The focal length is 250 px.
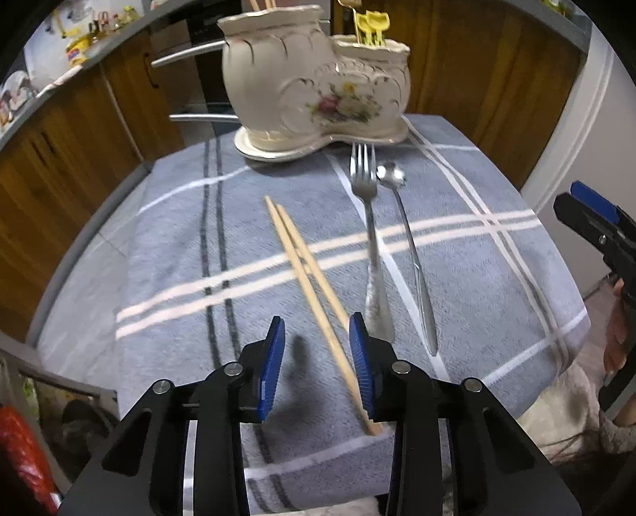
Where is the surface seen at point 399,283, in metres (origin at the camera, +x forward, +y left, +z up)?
(0.160, -0.055, -0.014)

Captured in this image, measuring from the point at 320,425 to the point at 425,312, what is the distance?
0.097 m

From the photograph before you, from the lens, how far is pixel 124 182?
927 millimetres

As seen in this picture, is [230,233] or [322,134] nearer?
[230,233]

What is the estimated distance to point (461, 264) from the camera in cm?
16.6

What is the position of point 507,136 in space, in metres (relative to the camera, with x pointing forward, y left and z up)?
(0.303, -0.349, 0.232)

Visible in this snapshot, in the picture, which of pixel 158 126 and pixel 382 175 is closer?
pixel 382 175

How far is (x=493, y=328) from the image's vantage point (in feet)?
0.454

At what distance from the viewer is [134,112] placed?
671 millimetres

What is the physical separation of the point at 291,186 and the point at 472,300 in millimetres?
176

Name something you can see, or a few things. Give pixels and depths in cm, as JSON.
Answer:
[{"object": "wooden chopsticks", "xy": [301, 272], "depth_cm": 16.5}, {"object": "checked cloth", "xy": [497, 278], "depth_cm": 15.8}, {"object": "ceramic holder", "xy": [314, 79], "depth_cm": 14.9}]

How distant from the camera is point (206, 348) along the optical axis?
0.137m

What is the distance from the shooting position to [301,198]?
202 mm

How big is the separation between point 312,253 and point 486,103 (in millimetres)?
416

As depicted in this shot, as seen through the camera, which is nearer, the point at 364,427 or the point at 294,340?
the point at 364,427

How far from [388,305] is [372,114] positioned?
0.540 feet

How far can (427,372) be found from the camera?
0.128 meters

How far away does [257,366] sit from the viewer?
80 mm
